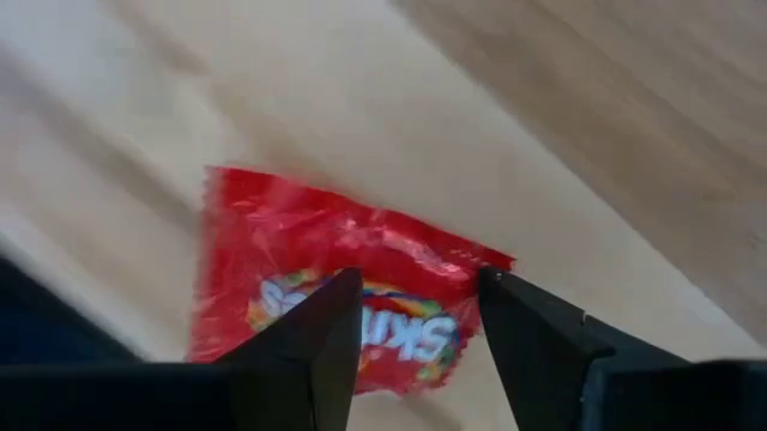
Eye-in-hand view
Distance of the red packet located at (378,255) from the lens? No need to be exact. Tell me briefly.
=> Close to 11 cm.
Left or right: which way must the jaws travel to line up with the red packet located at (378,255)? Tell me briefly.
=> The red packet located at (378,255)? left.
